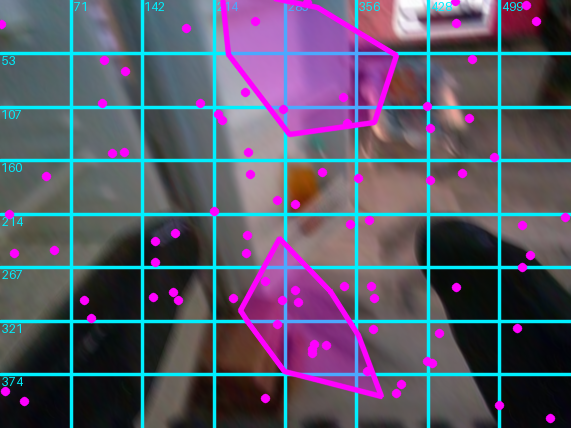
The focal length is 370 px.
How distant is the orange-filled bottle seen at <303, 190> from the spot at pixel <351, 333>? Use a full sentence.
distance from the spot at pixel <351, 333> to the orange-filled bottle seen at <303, 190> is roughly 43.3cm
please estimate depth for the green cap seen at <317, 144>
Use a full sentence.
The green cap seen at <317, 144> lies at roughly 79.4cm from the camera.
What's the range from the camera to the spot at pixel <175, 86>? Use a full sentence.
Along the camera's viewing axis, the spot at pixel <175, 86> is 51.4cm out.
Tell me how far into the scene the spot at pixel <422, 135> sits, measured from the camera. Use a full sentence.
From the viewpoint of this photo, the spot at pixel <422, 135> is 146.2cm away.
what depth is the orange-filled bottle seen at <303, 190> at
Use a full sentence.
The depth of the orange-filled bottle seen at <303, 190> is 79.4cm.
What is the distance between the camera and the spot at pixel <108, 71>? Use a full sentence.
From where the picture was taken, the spot at pixel <108, 71> is about 38.9cm away.
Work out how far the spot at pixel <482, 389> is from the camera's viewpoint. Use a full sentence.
The spot at pixel <482, 389> sits 7.7cm from the camera.
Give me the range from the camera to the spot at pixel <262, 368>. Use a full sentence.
The photo places the spot at pixel <262, 368> at a depth of 74.6cm.
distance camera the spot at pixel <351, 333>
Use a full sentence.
The spot at pixel <351, 333> is at a depth of 96.8cm.
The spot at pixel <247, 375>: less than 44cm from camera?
nope
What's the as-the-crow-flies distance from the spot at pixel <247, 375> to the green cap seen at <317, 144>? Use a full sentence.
The vector from the spot at pixel <247, 375> to the green cap seen at <317, 144> has a length of 51.1cm.
